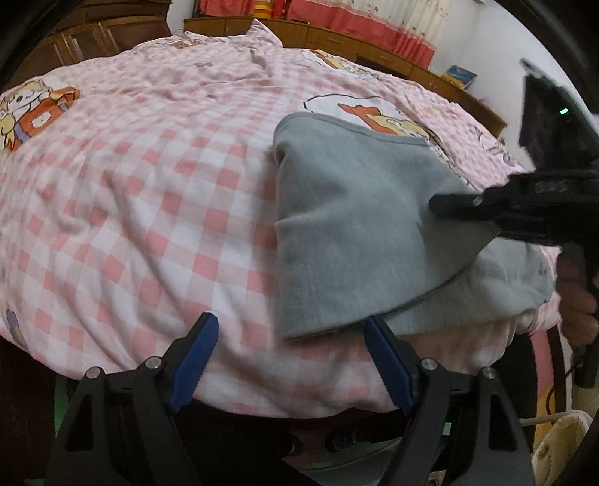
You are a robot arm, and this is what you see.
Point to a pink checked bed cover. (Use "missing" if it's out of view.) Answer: (x=149, y=186)
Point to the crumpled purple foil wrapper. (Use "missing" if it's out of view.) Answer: missing
